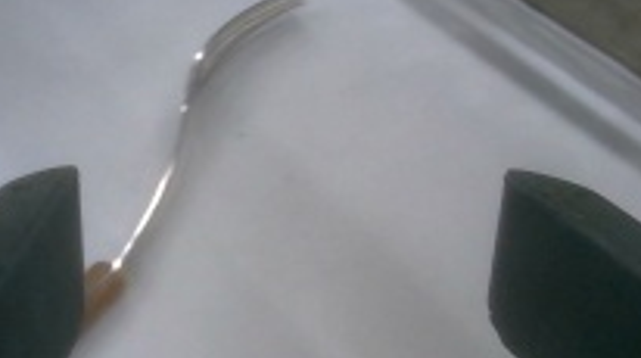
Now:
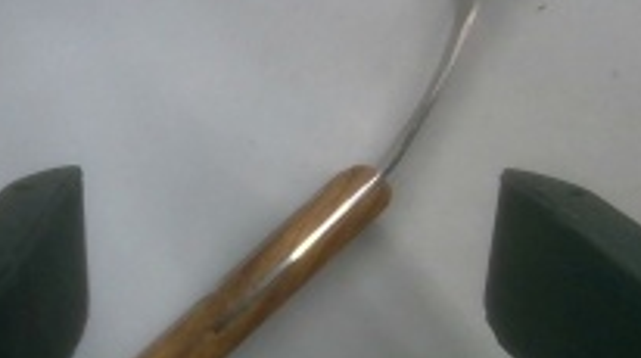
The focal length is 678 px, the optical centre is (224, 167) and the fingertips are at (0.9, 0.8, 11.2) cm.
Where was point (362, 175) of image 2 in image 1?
[102, 269]
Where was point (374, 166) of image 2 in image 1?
[113, 261]
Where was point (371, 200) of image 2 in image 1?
[105, 289]
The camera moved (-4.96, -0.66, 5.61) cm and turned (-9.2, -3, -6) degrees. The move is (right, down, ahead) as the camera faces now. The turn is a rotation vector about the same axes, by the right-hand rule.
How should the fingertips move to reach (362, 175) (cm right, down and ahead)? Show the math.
Same point in image 1: (102, 269)
Lens distortion: small
With the camera's turn undone = (102, 269) rotated by (9.2, 3, 6) degrees = (135, 148)
Disparity in x = 135 - 362 = -227 px
Pixels from centre = 135 - 224 = -89 px
Depth = (focal length × move right - pixels from centre × move ahead) / disparity = (678 × (-4.96) - (-89) × 5.61) / (-227) = (-3362.88 - (-499.29)) / (-227) = -2863.59 / (-227) = 12.6 cm
Right of the camera = (x - centre x) × depth / focal length = (362 - 224) × 12.6 / 678 = 2.6 cm
Down from the camera = (y - centre y) × depth / focal length = (175 - 167) × 12.6 / 678 = 0.1 cm
From the fingertips = (right, down, depth) - fingertips = (2.6, 0.1, 12.6) - (0.9, 0.8, 11.2) = (1.7, -0.7, 1.4) cm
Would the fingertips close on that exact spot? maybe
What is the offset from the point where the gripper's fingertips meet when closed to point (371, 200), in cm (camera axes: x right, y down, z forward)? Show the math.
Same point in image 1: (105, 289)
Lens distortion: small
With the camera's turn undone = (105, 289) rotated by (9.2, 3, 6) degrees = (137, 168)
Disparity in x = 137 - 371 = -234 px
Pixels from centre = 137 - 224 = -87 px
Depth = (focal length × move right - pixels from centre × move ahead) / disparity = (678 × (-4.96) - (-87) × 5.61) / (-234) = (-3362.88 - (-488.07)) / (-234) = -2874.81 / (-234) = 12.3 cm
Right of the camera = (x - centre x) × depth / focal length = (371 - 224) × 12.3 / 678 = 2.7 cm
Down from the camera = (y - centre y) × depth / focal length = (200 - 167) × 12.3 / 678 = 0.6 cm
From the fingertips = (right, down, depth) - fingertips = (2.7, 0.6, 12.3) - (0.9, 0.8, 11.2) = (1.8, -0.2, 1.1) cm
Would the fingertips close on that exact spot? maybe
